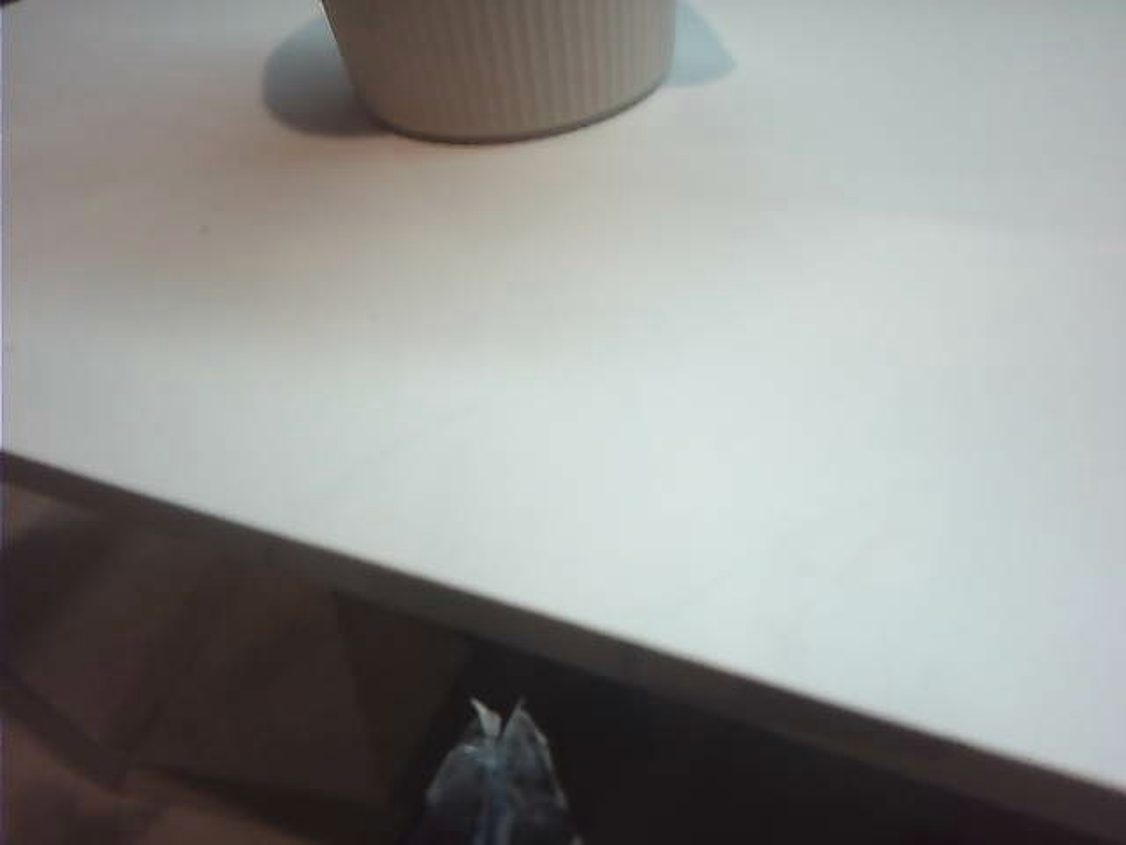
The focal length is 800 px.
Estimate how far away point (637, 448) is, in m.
0.252
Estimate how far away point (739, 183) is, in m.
0.366
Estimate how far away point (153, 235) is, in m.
0.388
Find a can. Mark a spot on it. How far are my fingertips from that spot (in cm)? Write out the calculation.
Where the fingertips would meet: at (498, 731), depth ≈ 9.6 cm
Can: at (502, 73), depth ≈ 39.5 cm
Ahead = object depth - fingertip depth = 39.5 - 9.6 = 29.9 cm
Right of the fingertips ≈ -2.6 cm
Down from the fingertips ≈ -20.8 cm
Straight-line distance = √(ahead² + right² + down²) = √(29.9² + (-2.6)² + (-20.8)²) = 36.5 cm
